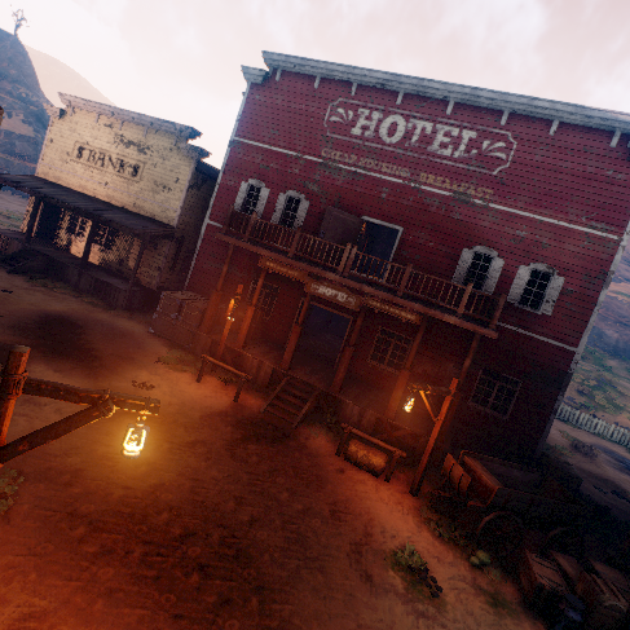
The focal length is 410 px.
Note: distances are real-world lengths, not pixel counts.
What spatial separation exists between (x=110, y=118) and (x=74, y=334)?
42.1 feet

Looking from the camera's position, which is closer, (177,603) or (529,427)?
(177,603)

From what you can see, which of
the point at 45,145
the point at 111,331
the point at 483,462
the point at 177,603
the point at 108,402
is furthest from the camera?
the point at 45,145

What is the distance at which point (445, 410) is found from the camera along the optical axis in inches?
439

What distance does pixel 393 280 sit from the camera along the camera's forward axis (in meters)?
16.4

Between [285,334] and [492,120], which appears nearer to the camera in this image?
[492,120]

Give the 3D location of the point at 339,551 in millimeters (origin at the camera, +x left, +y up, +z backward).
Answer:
(-473, -4598, -8461)

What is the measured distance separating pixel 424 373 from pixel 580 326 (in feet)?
18.0

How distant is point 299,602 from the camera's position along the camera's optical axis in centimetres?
699

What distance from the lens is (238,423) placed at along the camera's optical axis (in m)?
12.1

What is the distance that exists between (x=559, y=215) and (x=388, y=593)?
1293 centimetres

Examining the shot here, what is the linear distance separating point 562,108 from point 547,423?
10.9 metres

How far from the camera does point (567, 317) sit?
14.5 m

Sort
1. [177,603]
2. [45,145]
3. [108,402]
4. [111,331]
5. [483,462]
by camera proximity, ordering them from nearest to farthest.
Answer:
1. [108,402]
2. [177,603]
3. [483,462]
4. [111,331]
5. [45,145]

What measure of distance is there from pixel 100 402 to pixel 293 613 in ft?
15.2

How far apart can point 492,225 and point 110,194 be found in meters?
18.2

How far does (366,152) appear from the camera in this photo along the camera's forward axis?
1650 cm

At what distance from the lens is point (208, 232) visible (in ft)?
62.6

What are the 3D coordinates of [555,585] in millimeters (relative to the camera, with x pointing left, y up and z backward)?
(-4849, -5415, -8821)

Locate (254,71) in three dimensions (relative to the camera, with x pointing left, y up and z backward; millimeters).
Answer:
(2717, 10859, -17670)

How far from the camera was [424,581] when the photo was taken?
27.8ft

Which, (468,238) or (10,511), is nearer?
(10,511)

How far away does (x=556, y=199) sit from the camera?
1439cm
